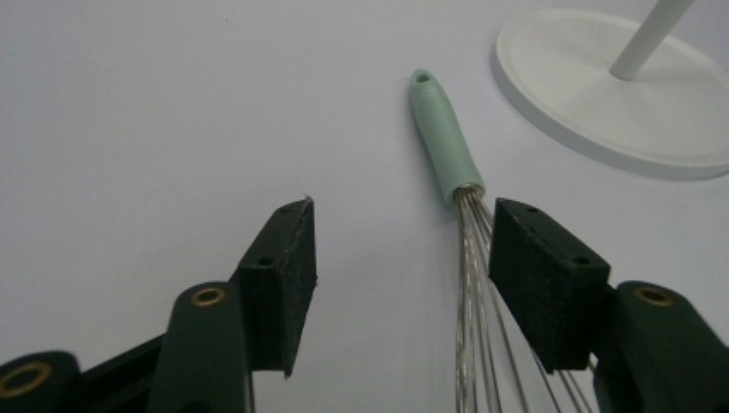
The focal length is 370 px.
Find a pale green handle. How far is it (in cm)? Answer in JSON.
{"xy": [435, 121], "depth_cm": 22.6}
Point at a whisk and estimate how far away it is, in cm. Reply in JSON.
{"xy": [459, 178], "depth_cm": 19.4}
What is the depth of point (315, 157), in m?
0.229
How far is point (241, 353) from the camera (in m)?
0.055
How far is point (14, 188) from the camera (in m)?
0.198
